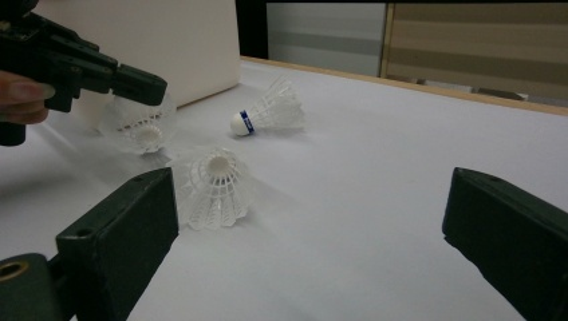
(1) Is the gap between the camera and the shuttlecock at [137, 126] smaller than 13 cm? Write 1 for yes and 0 for no.
Solution: 0
(2) Work out how far the spot at [547, 165] is from the camera's viewpoint.
Solution: 25.1 cm
(3) How far does the spot at [385, 44] lie from the point of view of this shot?
Solution: 142.5 cm
(4) How far does the camera sit from the spot at [125, 39]?
Solution: 32.2 cm
(5) What distance is the spot at [369, 38] from the camera at?
Solution: 144.3 cm
(6) What's the camera depth reading for the spot at [328, 118]?
Solution: 35.9 cm
(7) Tell me the distance from the viewpoint to the spot at [189, 96].
Solution: 41.2 cm
(8) The spot at [450, 58] — depth?
Solution: 129.0 cm
